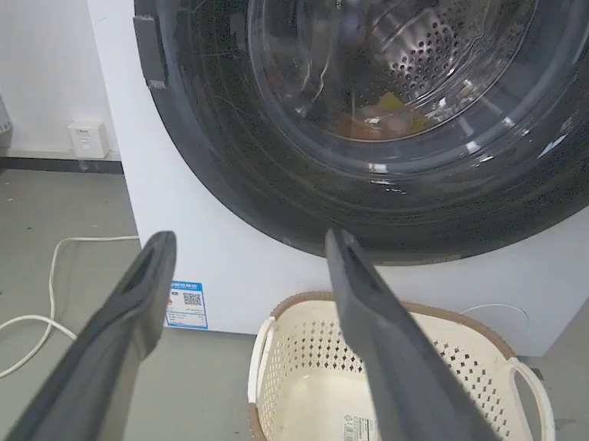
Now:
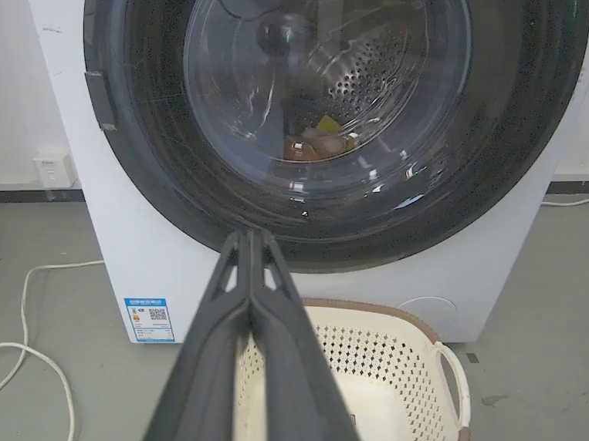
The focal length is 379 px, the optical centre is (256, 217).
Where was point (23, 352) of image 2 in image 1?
[49, 327]
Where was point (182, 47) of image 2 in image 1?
out of view
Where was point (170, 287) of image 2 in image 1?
[210, 271]
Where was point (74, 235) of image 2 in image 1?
[106, 208]
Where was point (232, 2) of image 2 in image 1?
out of view
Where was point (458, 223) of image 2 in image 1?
[557, 223]
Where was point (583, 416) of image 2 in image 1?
out of view
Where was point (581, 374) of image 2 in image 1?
out of view
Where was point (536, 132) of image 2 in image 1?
out of view
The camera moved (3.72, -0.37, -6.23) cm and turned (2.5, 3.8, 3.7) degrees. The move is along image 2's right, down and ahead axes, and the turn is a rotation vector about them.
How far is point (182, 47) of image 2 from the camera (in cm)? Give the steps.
In image 1: out of view, so can't triangulate
Estimated depth ≈ 41.7 cm
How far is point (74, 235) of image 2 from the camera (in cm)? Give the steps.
In image 1: (106, 208)
Lens distortion: small
Without the rotation = (106, 208) rotated by (-2.5, -3.8, -3.7) degrees = (76, 235)
Shift in x = 76 − 74 = 2 px, too small to triangulate
Estimated depth ≈ 103.4 cm
